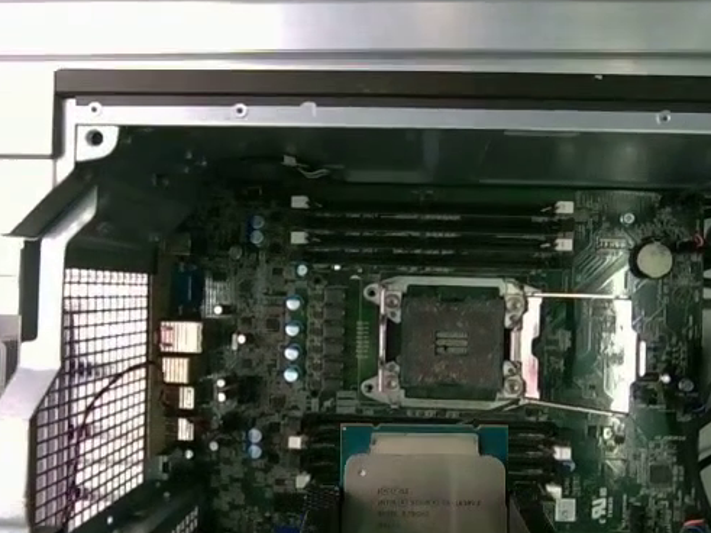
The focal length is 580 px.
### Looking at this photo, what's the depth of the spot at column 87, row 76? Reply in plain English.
In this image, the depth of the spot at column 87, row 76 is roughly 19.9 cm.

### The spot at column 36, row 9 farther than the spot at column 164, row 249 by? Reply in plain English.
The additional distance from the camera to the spot at column 36, row 9, beyond the spot at column 164, row 249, is 6.3 cm.

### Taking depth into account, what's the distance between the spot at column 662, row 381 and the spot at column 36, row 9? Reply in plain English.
The actual distance between the spot at column 662, row 381 and the spot at column 36, row 9 is close to 45.3 cm.

